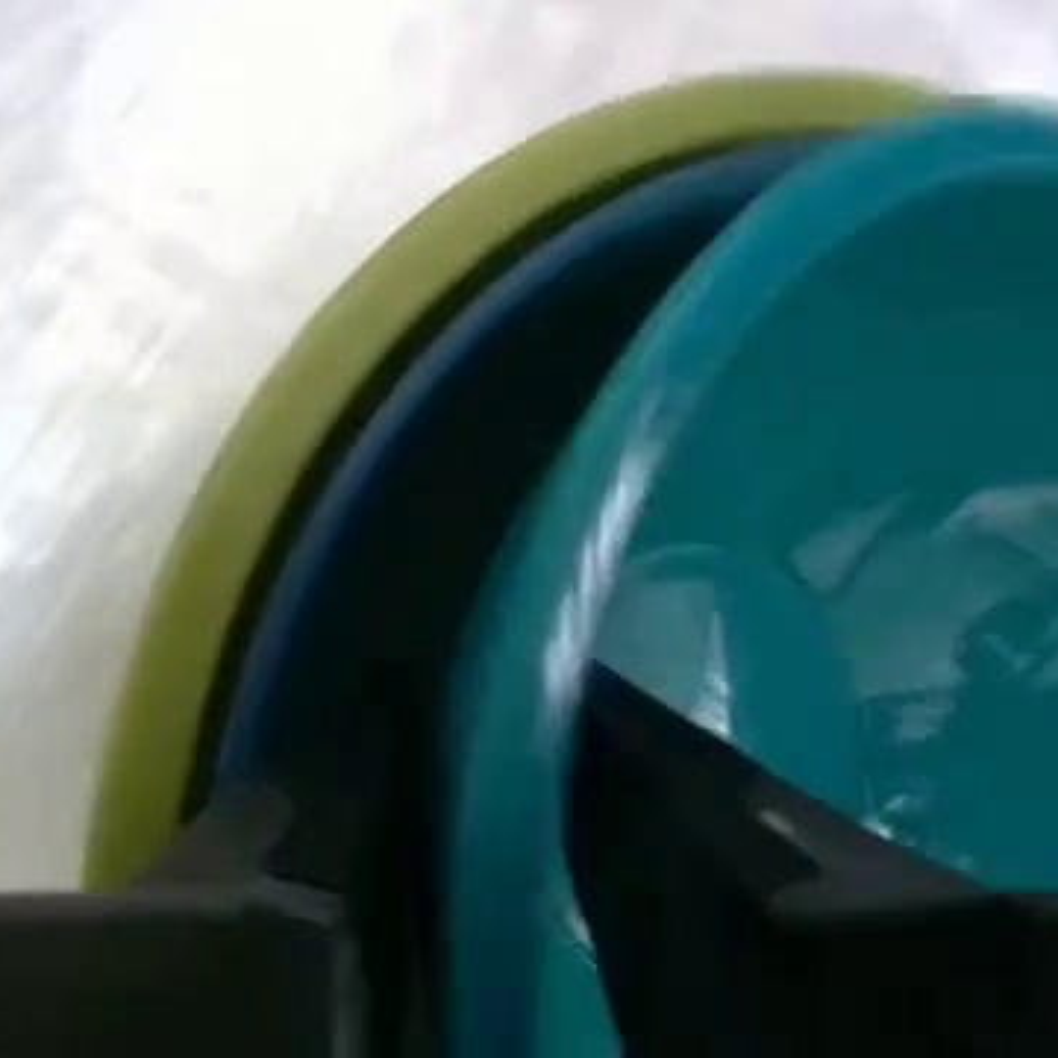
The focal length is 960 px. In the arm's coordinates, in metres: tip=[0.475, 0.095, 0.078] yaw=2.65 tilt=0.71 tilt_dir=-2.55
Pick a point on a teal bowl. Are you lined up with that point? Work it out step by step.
Teal bowl: pixel (924, 527)
Going straight down, the gripper lands at: (315, 735)
Error right in the image ≈ 0.080 m
Error up in the image ≈ 0.029 m
Image right, in the arm's axes = (cos(yaw), sin(yaw)) = (cos(2.65), sin(2.65)) = (-0.882, 0.472)
Image up, in the arm's axes = (-sin(yaw), cos(yaw)) = (-0.472, -0.882)
Move = error right × image right + error up × image up = 0.080 × (-0.882, 0.472) + 0.029 × (-0.472, -0.882) = (-0.084, 0.012) m
Goal = tip + move = (0.475, 0.095) + (-0.084, 0.012) = (0.391, 0.107) m
Length of the move = √((-0.084)² + 0.012²) = 0.085 m
Lined up (within 0.02 m)? 0.085 ≥ 0.02, so no
